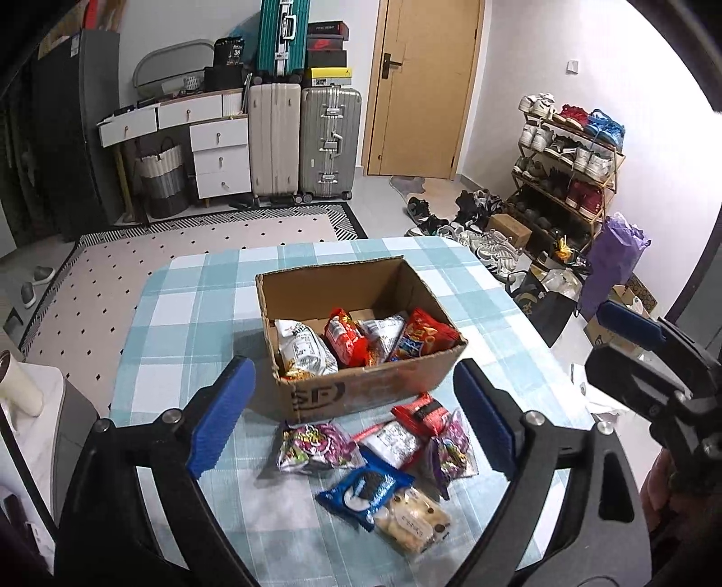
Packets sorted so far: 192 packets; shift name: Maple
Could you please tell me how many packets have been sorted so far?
So far, 192 packets have been sorted.
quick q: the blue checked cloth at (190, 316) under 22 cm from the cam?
No
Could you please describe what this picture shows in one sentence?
Two dark robotic grippers with blue pads reach over a table where snack packets lie in and around an open cardboard box, with suitcases, a door and a shoe rack in the background.
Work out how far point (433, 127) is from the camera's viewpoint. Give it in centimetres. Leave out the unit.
262.0
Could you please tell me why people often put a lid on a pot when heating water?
A lid keeps the heat and steam in, so the water boils sooner.
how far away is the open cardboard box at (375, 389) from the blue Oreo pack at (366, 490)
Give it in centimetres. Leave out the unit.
12.8
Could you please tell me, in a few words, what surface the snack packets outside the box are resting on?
A blue and white checked tablecloth
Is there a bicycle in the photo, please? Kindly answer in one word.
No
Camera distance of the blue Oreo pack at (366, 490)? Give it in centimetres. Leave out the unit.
25.1
